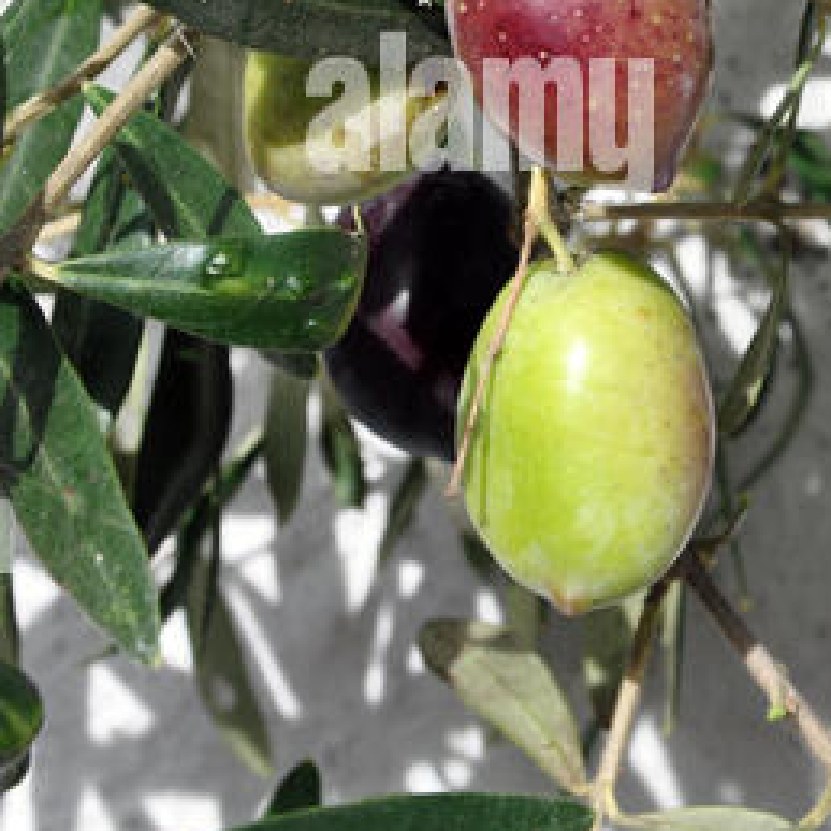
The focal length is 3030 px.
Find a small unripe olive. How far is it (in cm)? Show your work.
Location: (591, 433)
Edge pixels: (574, 613), (600, 256)
Size in the image = √((600 − 574)² + (613 − 256)²) = 358 px
Real size ≈ 2.5 cm
Depth = focal length × real size ÷ size in the image = 3030 × 2.5 ÷ 358 = 21.2 cm
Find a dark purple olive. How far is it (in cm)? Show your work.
Location: (423, 304)
Edge pixels: (388, 439), (458, 175)
Size in the image = √((458 − 388)² + (439 − 175)²) = 273 px
Real size ≈ 2.4 cm
Depth = focal length × real size ÷ size in the image = 3030 × 2.4 ÷ 273 = 26.6 cm
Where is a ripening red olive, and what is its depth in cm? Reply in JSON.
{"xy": [581, 14], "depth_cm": 19.3}
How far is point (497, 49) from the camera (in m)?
0.20
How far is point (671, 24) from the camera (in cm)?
19.4
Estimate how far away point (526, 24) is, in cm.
19.4
